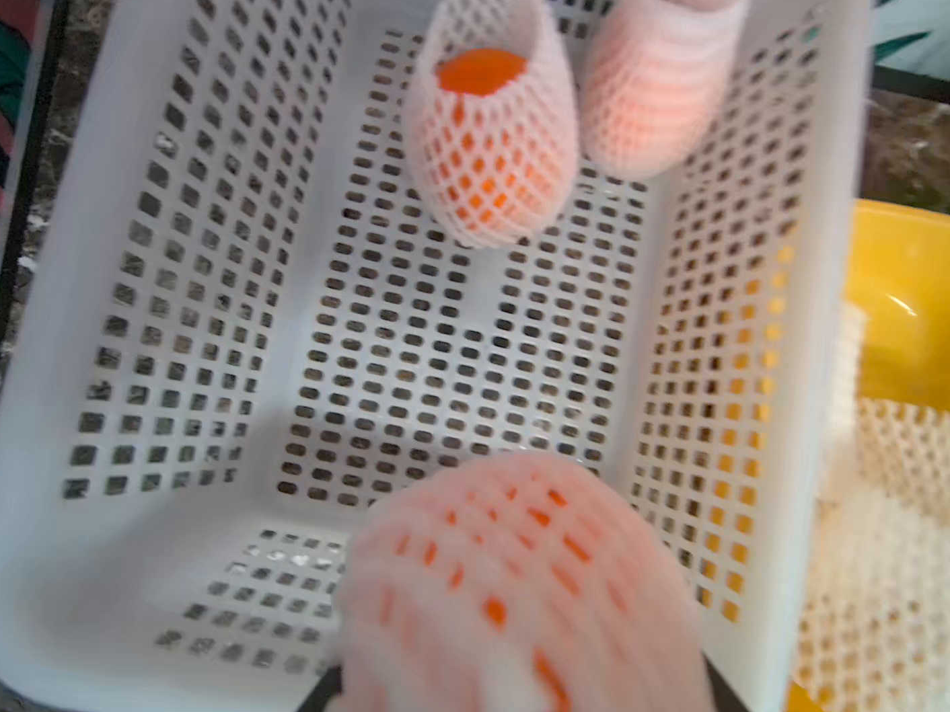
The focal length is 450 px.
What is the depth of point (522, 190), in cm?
20.0
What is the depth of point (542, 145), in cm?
19.1
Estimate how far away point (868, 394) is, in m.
0.283
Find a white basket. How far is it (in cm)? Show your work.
Position in the image: (94, 557)
Edge pixels: (6, 376), (811, 376)
Size in the image = 811 − 6 = 805 px
Physical size ≈ 26.4 cm
Distance = focal length × physical size / size in the image = 450 × 26.4 / 805 = 14.8 cm
